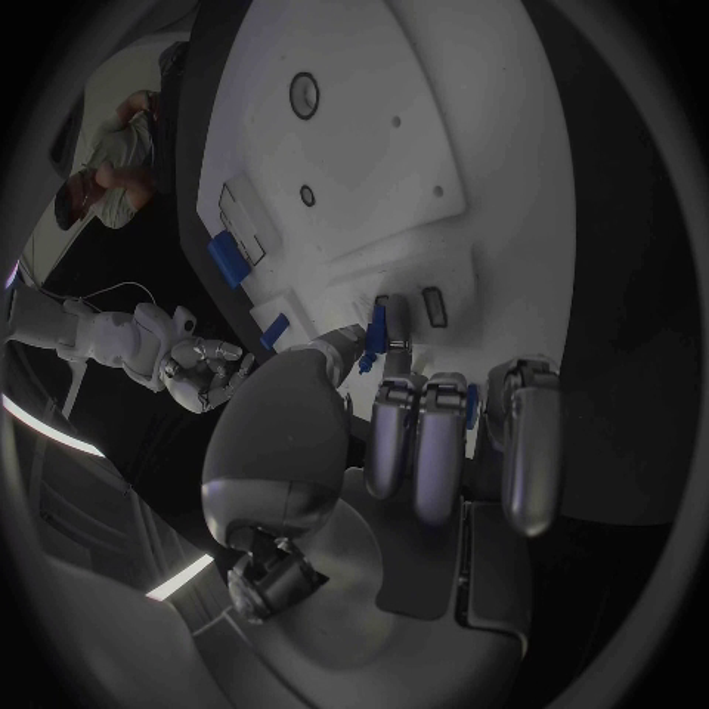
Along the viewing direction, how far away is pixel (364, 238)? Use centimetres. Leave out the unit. 11.3
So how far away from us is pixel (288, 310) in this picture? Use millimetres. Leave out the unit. 218
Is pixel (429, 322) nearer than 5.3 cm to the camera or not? No.
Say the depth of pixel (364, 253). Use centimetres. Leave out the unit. 13.0
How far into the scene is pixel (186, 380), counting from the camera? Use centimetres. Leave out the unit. 24.4
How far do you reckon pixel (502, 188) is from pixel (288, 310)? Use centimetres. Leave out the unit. 21.1
